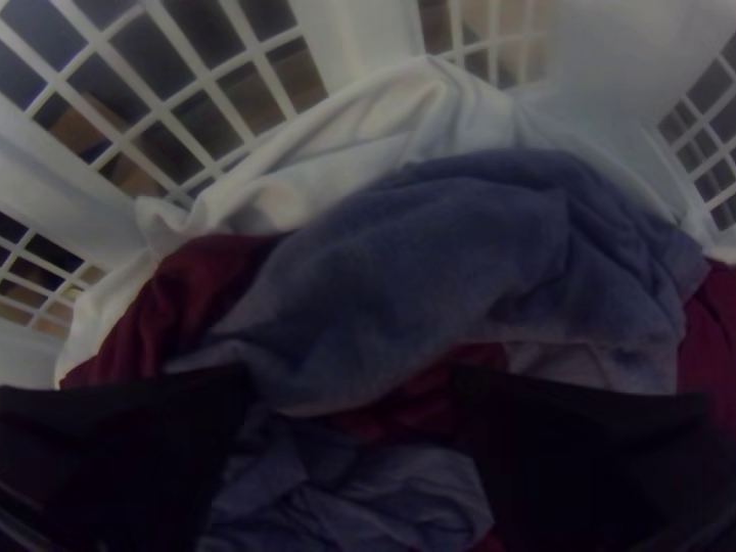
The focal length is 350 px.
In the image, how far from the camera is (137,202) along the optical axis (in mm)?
132

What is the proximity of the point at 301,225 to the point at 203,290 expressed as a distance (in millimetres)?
46

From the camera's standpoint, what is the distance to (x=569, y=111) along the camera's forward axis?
0.17 metres

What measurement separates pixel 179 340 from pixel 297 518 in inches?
3.46

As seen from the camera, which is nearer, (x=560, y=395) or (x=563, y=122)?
(x=560, y=395)

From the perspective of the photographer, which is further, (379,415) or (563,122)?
(563,122)

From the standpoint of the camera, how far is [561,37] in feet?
0.45

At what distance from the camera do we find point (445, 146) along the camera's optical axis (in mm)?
145

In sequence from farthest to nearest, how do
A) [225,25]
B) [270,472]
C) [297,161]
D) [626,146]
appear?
[626,146], [297,161], [270,472], [225,25]

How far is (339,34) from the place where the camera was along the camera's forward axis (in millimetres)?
113

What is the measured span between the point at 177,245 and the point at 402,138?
0.365 feet

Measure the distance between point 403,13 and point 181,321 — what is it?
0.487 feet

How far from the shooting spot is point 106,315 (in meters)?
0.15

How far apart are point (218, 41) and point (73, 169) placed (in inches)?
3.04

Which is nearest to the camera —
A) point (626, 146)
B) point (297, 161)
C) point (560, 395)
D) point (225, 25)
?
point (560, 395)

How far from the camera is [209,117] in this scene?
0.392 ft

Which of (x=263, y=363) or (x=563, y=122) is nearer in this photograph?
(x=263, y=363)

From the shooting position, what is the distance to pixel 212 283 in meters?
0.12

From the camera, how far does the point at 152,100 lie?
3.93 inches

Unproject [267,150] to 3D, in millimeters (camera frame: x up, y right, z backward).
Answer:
(53, -42, -138)

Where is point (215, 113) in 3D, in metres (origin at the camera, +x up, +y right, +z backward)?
(0.065, -0.060, -0.120)

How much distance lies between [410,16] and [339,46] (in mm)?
33

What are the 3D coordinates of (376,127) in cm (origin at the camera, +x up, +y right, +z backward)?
(6.4, 0.4, -14.3)
